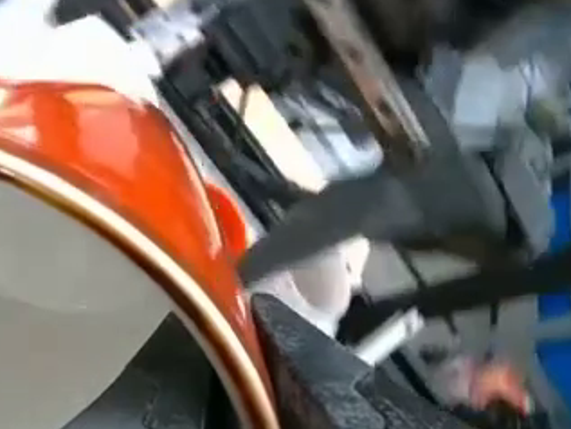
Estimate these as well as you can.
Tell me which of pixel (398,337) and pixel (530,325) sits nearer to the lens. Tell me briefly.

Pixel (398,337) is nearer.

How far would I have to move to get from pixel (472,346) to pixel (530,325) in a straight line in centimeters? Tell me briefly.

Roughly 29.0 centimetres.

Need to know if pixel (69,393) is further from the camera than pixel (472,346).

no

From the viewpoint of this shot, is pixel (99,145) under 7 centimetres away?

no

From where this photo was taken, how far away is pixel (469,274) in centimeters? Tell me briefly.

Its depth is about 68.3 centimetres.

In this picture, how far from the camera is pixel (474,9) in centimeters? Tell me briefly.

18.1 centimetres from the camera.

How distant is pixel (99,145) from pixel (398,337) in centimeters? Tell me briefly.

Roughly 67.1 centimetres.

